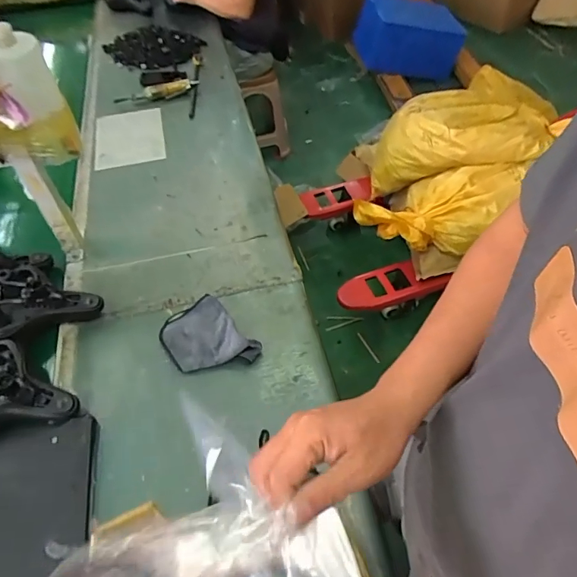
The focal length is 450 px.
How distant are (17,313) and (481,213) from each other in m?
1.304

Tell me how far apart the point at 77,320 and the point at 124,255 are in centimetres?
21.0

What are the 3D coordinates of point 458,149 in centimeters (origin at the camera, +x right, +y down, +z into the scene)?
(56.8, -46.4, 149.4)

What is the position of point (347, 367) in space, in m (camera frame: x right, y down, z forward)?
(0.207, 0.280, 1.581)

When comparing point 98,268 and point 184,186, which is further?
point 184,186

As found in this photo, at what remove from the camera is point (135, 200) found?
3.861 feet

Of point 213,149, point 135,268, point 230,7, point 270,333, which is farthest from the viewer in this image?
point 230,7

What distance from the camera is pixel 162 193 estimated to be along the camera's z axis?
118.6 centimetres

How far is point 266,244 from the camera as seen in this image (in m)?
1.079

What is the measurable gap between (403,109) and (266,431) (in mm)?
1294

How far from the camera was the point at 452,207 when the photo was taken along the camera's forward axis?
1468mm

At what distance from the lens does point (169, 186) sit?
120.5cm

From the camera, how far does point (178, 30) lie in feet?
5.592

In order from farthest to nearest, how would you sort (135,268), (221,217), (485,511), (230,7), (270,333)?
(230,7), (221,217), (135,268), (270,333), (485,511)

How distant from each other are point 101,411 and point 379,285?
3.580ft

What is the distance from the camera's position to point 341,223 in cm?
198.1

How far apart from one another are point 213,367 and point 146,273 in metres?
0.289

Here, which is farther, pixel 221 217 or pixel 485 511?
pixel 221 217

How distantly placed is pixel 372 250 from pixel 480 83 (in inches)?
41.34

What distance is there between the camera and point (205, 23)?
6.045 feet

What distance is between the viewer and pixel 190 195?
1.183m

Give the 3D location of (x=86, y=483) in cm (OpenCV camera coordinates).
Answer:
(-33.4, 32.4, 74.2)

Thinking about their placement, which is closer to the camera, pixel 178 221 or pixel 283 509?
pixel 283 509
